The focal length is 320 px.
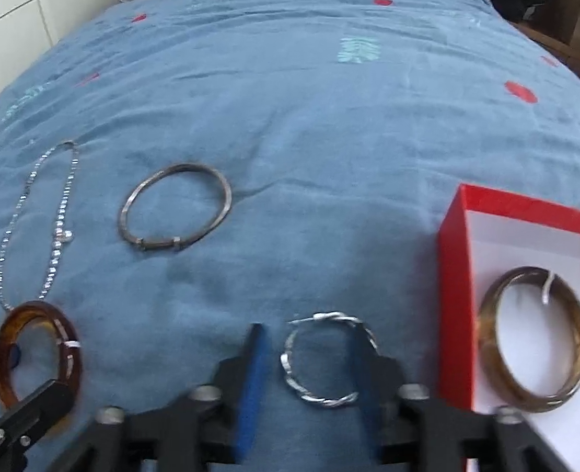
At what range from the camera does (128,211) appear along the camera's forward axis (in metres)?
0.181

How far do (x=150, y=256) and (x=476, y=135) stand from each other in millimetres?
244

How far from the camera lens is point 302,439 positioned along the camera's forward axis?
105 mm

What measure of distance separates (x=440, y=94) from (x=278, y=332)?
252 mm

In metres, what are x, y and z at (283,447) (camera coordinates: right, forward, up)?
(-0.004, 0.103, -0.080)

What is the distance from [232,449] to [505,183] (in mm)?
217

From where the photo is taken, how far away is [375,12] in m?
0.434

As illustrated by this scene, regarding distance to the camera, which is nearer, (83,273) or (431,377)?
(431,377)

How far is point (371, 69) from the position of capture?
10.99 inches

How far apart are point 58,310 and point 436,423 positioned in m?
0.182

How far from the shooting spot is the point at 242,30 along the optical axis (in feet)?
1.225

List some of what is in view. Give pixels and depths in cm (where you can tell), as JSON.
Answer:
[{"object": "red box", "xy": [573, 231], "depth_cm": 12.7}, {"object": "brown bangle", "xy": [534, 348]}, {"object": "twisted silver bangle", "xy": [321, 361]}]

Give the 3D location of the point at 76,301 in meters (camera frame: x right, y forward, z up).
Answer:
(-0.120, 0.148, -0.035)

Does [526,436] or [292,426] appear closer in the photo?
[526,436]

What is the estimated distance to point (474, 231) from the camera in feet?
0.478

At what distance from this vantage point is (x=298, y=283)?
14.2 centimetres

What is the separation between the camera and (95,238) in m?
0.171

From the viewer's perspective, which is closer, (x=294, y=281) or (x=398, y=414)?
(x=398, y=414)
